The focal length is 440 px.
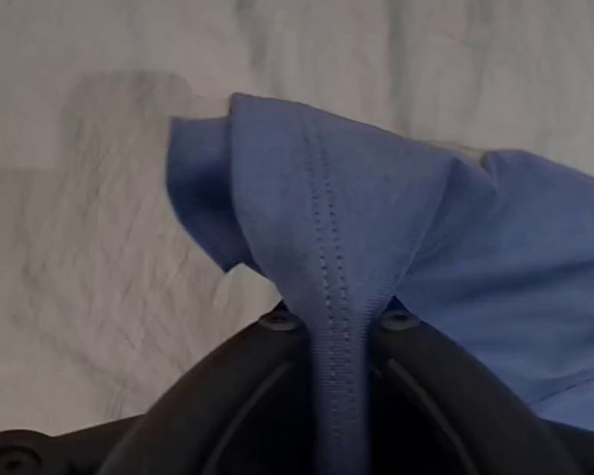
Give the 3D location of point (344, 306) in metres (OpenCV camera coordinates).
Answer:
(0.010, 0.016, 0.099)

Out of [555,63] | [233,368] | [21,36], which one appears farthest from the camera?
[555,63]

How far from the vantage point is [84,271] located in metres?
0.17

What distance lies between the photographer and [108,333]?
6.93 inches

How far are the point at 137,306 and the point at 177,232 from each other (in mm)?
36

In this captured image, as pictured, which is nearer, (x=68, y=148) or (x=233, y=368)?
(x=233, y=368)

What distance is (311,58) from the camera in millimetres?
189

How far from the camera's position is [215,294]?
0.18m

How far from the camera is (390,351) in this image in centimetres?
8.4

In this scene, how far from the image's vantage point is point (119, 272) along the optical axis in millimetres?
177

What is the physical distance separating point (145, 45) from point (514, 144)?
0.19m

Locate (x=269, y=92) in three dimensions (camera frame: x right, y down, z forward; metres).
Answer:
(-0.013, -0.064, 0.186)

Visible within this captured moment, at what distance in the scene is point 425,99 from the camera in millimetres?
198

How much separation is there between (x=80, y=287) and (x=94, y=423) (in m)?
0.06

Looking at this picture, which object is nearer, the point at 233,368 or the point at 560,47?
the point at 233,368

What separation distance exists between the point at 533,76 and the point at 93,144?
0.756ft

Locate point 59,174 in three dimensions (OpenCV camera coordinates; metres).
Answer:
(-0.103, -0.021, 0.172)

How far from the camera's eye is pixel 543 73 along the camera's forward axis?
209mm

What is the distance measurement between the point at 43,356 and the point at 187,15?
168 millimetres

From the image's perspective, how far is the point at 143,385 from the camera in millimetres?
178

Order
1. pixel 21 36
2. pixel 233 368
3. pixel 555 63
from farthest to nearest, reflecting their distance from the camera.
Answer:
pixel 555 63
pixel 21 36
pixel 233 368

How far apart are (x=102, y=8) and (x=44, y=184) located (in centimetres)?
8.6
